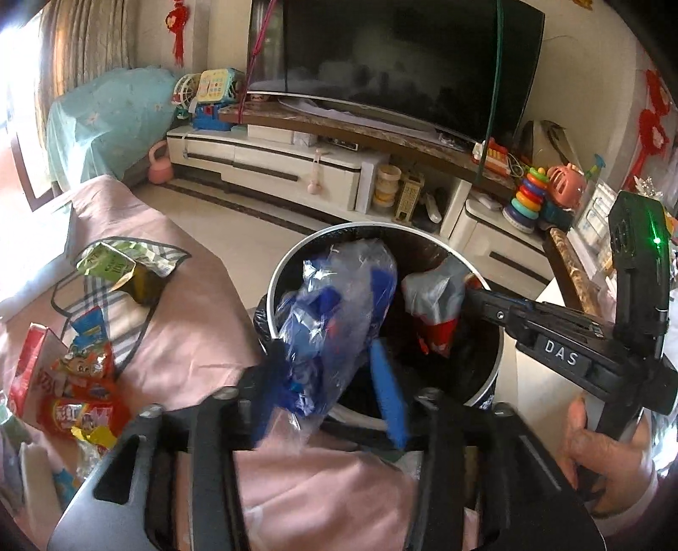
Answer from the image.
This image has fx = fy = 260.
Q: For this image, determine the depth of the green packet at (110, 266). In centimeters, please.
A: 19.0 centimeters
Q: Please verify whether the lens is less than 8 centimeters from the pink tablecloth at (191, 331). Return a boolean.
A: false
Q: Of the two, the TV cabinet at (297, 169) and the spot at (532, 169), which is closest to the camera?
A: the spot at (532, 169)
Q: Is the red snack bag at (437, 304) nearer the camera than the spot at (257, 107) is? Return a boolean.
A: true
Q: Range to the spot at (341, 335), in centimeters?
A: 11.3 centimeters
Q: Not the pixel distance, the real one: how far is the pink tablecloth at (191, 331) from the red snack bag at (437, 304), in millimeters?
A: 185 millimeters
